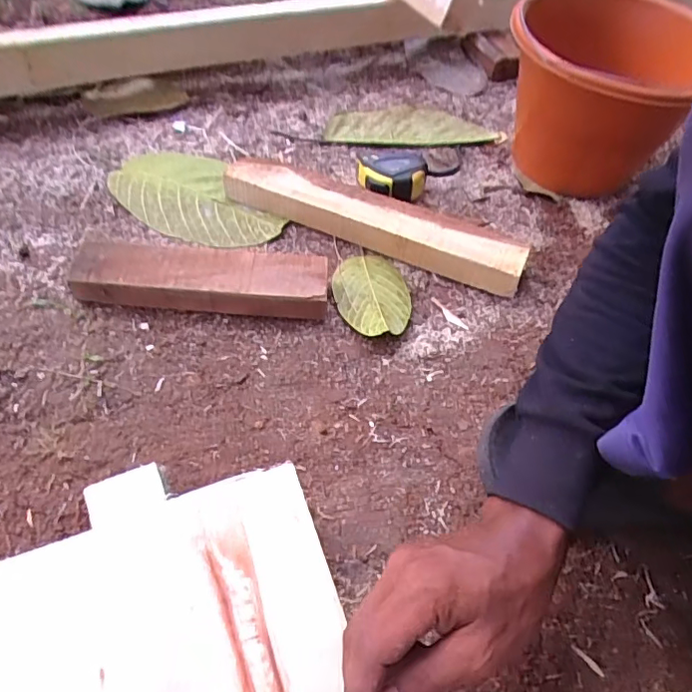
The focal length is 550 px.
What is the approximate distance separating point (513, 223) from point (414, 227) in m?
0.15

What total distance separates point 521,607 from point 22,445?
411 mm

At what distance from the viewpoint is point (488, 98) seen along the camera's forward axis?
0.87 meters

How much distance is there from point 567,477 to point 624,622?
0.18m

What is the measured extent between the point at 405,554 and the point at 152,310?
37.6 centimetres

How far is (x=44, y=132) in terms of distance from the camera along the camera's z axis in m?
0.73

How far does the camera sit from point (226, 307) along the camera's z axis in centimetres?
55.5

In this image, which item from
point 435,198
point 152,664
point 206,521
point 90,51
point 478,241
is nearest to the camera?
point 152,664

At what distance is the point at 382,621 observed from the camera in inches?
11.19

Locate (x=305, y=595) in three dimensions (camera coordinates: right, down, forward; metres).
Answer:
(-0.026, 0.163, 0.361)

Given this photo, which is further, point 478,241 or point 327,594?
point 478,241

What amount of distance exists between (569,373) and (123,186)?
555 mm

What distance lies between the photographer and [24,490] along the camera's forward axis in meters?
0.45

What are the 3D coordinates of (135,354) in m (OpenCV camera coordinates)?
(-0.201, 0.008, 0.529)

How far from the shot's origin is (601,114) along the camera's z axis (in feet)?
2.14

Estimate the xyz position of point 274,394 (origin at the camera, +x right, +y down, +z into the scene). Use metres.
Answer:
(-0.067, 0.045, 0.517)

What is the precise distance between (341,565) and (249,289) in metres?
0.27

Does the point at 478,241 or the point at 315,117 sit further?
the point at 315,117

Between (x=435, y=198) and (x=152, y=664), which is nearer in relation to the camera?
(x=152, y=664)

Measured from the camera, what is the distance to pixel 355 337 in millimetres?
558

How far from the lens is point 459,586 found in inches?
11.29

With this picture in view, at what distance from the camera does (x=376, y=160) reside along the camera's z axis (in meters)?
0.67

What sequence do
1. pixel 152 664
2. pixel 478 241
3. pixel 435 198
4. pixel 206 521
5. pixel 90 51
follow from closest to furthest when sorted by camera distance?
1. pixel 152 664
2. pixel 206 521
3. pixel 478 241
4. pixel 435 198
5. pixel 90 51
